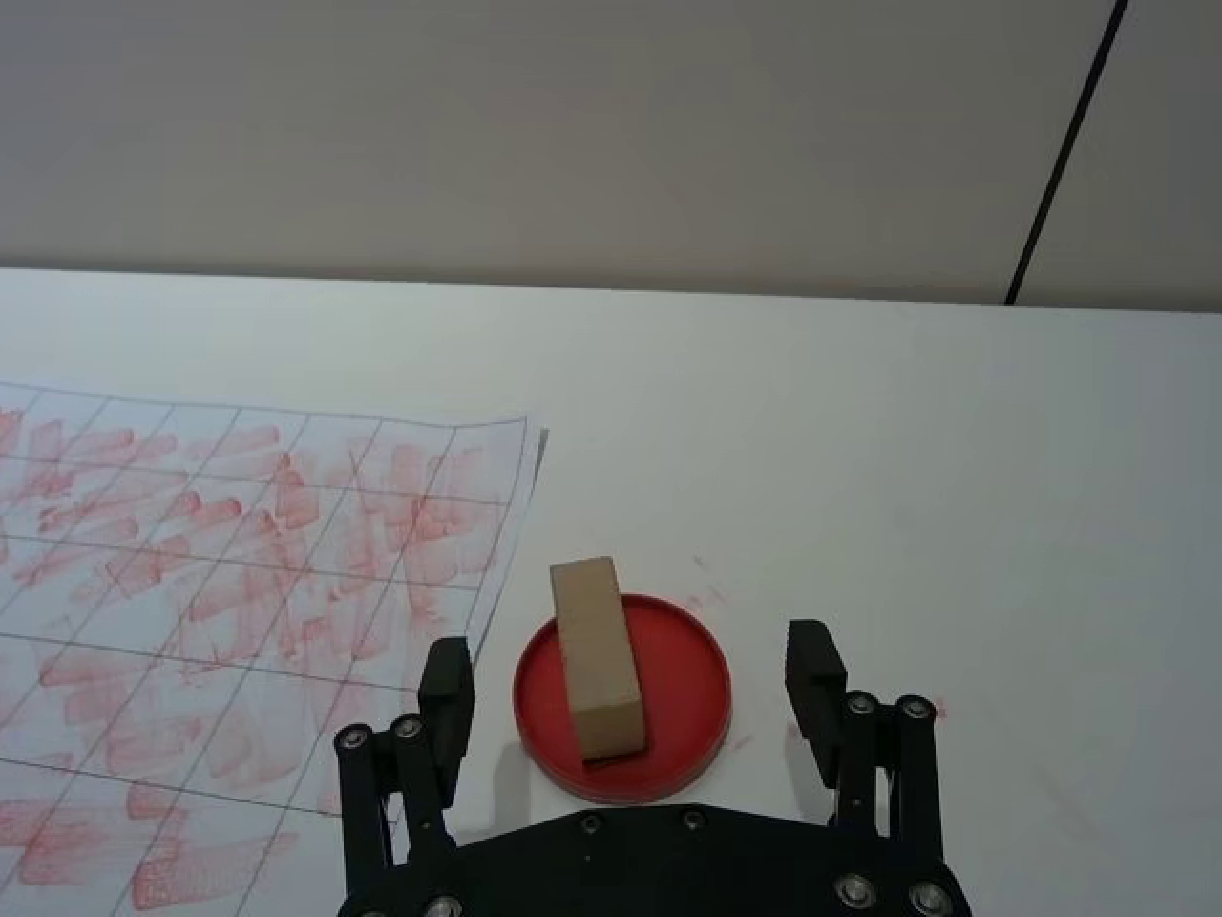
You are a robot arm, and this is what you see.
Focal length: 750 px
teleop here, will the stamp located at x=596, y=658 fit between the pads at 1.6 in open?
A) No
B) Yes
B
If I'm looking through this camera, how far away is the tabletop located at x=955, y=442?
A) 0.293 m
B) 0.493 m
A
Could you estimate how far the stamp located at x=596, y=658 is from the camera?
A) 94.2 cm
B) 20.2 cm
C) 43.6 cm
B
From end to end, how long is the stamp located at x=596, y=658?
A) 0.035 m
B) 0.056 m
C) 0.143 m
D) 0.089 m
B
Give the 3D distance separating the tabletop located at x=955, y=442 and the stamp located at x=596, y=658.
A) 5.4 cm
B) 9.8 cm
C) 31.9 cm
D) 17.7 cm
D
